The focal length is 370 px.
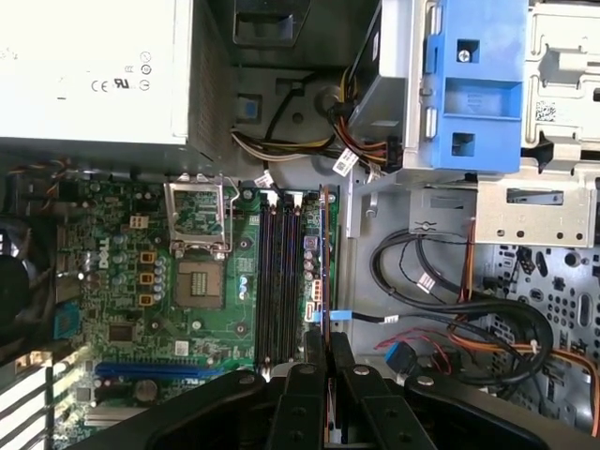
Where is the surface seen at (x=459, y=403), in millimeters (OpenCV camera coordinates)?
(40, 44, 91)

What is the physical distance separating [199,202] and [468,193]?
220mm

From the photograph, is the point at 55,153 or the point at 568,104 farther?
the point at 55,153

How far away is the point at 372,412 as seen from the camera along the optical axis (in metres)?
0.084

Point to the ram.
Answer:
[323,244]

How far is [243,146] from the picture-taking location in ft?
1.021

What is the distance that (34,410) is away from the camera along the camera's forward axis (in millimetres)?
307

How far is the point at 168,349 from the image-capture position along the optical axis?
0.326 m

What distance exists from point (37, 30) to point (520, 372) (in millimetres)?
342

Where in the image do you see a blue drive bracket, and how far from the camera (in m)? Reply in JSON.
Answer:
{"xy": [473, 84], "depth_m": 0.174}

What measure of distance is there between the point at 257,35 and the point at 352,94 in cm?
10.9

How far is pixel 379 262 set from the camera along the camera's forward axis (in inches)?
13.26

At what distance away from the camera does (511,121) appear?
171 mm

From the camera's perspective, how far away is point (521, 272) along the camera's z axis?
0.304 metres

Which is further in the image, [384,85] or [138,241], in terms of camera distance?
[138,241]

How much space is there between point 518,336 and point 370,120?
0.206m

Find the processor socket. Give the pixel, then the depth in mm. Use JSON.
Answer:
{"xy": [200, 281], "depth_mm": 323}

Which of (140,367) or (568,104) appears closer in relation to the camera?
(568,104)

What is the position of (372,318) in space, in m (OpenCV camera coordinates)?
(0.063, 0.079, 0.325)

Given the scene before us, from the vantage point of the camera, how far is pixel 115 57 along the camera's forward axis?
0.177 metres
